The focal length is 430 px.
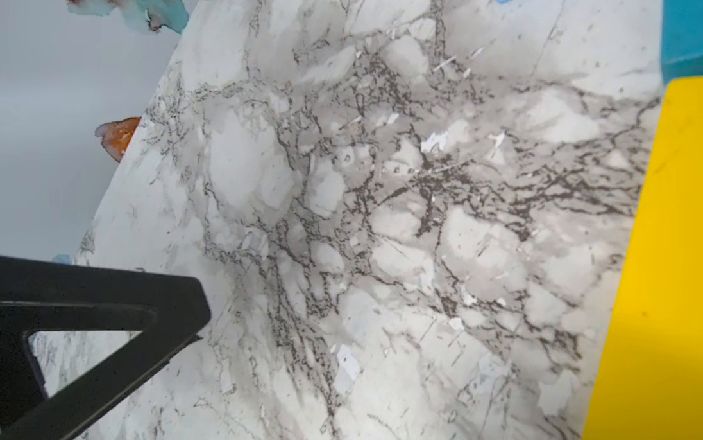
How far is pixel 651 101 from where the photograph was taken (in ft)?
0.38

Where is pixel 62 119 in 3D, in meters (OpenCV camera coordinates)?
(-0.259, -0.080, 0.470)

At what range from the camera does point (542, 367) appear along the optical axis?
0.361 feet

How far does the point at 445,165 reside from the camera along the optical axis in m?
0.16

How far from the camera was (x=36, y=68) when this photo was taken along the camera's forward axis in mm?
452

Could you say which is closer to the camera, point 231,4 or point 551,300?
point 551,300

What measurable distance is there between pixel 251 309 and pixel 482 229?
0.13 m

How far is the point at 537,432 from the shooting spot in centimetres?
10.5

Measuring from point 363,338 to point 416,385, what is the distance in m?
0.03

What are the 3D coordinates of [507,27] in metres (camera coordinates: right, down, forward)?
(0.060, -0.067, 0.166)

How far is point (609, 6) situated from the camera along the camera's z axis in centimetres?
13.7

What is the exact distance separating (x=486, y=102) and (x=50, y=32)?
0.43m

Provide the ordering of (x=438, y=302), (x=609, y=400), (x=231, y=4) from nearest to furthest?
(x=609, y=400), (x=438, y=302), (x=231, y=4)

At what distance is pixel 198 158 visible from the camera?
12.61 inches

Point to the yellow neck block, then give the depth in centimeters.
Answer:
[700, 287], 8.0 centimeters

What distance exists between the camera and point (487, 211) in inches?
5.61

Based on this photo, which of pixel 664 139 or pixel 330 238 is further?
pixel 330 238

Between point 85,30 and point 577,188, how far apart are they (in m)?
0.47
